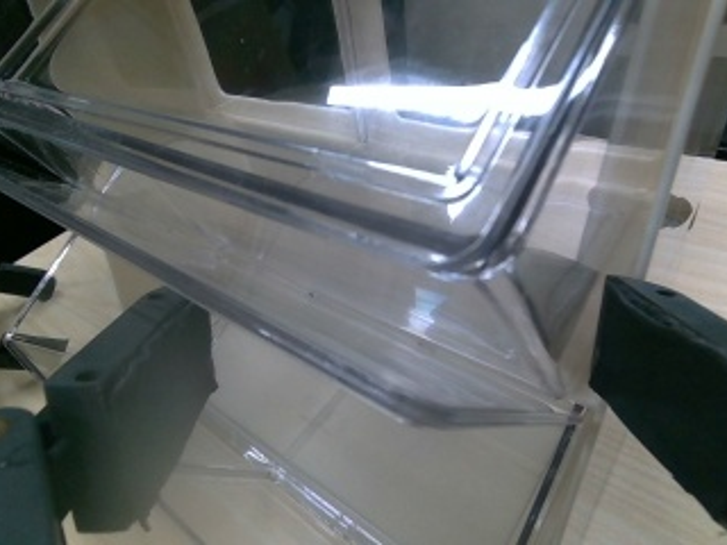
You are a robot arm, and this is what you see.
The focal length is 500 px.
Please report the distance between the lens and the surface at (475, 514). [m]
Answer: ~0.224 m
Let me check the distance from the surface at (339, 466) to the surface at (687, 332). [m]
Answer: ~0.209 m
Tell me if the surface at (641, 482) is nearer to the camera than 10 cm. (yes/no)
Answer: No
